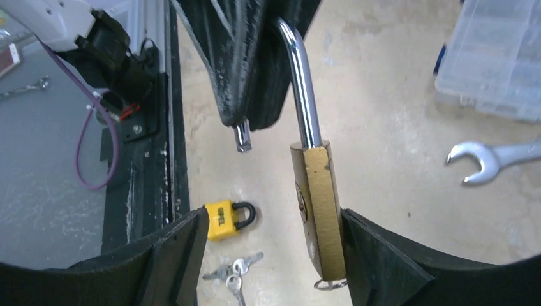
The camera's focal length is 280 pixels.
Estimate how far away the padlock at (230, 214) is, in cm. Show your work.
True size ~ 4.4 cm
Endpoints: (229, 200), (232, 235)
Size in pixels = sqrt((232 - 229)**2 + (235 - 200)**2) = 35 px
Distance from the camera = focal length * true size / size in pixels = 280 * 4.4 / 35 = 35.2 cm
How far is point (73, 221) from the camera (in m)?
0.436
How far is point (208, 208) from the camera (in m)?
0.353
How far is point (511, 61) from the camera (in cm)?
30.1
